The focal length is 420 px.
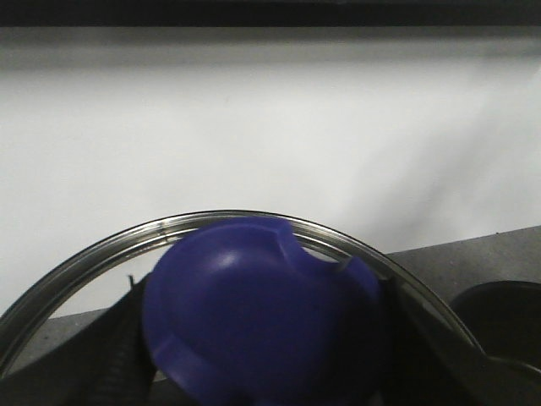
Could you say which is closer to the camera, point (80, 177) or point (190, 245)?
point (190, 245)

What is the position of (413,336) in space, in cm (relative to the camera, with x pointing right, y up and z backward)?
(2.8, -3.0, -8.4)

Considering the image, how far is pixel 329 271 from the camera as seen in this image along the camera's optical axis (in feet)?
0.34

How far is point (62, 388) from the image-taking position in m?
0.06

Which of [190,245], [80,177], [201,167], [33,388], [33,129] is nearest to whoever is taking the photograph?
[33,388]

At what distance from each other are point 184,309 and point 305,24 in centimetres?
24.5

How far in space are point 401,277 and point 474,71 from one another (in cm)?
33.8

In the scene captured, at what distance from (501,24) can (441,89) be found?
10.3cm

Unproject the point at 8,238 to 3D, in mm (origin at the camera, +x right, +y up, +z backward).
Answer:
(-237, -47, -379)

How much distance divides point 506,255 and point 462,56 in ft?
0.95

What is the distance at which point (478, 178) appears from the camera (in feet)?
1.76

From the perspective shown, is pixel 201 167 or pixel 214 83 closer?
pixel 214 83

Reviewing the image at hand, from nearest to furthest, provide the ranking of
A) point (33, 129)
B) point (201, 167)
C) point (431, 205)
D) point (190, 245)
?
point (190, 245) < point (33, 129) < point (201, 167) < point (431, 205)

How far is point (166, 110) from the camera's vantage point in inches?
14.07

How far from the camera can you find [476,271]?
0.54 meters

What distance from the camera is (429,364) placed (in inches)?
2.99

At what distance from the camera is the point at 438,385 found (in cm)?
7.3

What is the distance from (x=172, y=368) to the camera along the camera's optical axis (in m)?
0.09

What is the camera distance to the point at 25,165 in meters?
0.35

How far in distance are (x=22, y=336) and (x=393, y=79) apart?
375 millimetres

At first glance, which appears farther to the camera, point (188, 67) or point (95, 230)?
point (95, 230)

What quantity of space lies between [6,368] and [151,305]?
8.9 cm

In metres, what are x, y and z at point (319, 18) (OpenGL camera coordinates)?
(0.034, 0.116, -0.290)
